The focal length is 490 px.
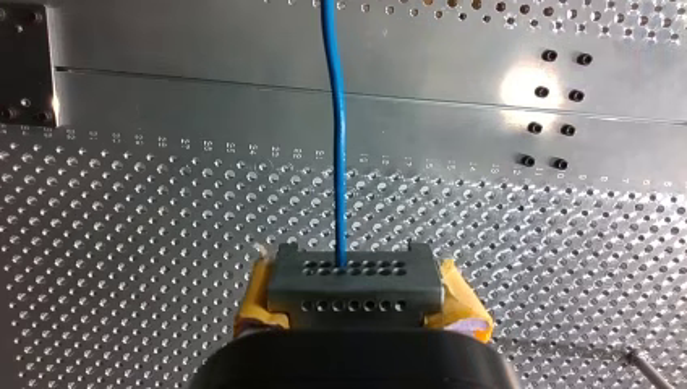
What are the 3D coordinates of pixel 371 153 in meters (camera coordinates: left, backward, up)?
(-0.024, -0.439, 0.050)

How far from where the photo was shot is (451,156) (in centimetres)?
43.9

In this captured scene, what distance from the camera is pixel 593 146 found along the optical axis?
43.7 centimetres

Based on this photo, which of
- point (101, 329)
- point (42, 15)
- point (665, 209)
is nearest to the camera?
point (42, 15)

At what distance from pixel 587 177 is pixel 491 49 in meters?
0.15

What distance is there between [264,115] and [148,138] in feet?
0.35

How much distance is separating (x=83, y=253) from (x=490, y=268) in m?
0.39

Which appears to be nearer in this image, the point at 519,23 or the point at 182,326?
the point at 519,23

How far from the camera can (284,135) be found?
0.43 meters

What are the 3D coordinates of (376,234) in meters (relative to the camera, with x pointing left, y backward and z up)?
(-0.029, -0.462, -0.025)

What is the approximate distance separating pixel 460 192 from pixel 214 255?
0.24 metres

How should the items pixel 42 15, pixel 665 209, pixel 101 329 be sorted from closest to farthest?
pixel 42 15
pixel 665 209
pixel 101 329

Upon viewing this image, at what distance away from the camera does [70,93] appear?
0.42m

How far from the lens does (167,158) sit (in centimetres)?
44.0

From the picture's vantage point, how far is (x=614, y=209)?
0.46 m

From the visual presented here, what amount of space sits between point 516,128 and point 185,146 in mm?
294

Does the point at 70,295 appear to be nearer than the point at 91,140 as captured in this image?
No

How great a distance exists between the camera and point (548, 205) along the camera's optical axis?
0.45 meters

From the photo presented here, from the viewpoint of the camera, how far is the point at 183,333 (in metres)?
0.49

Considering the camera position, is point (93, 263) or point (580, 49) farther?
point (93, 263)

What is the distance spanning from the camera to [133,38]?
408 mm

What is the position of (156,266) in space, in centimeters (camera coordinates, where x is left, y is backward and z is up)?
(18.3, -47.2, -5.6)

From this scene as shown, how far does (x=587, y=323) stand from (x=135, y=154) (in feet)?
1.52
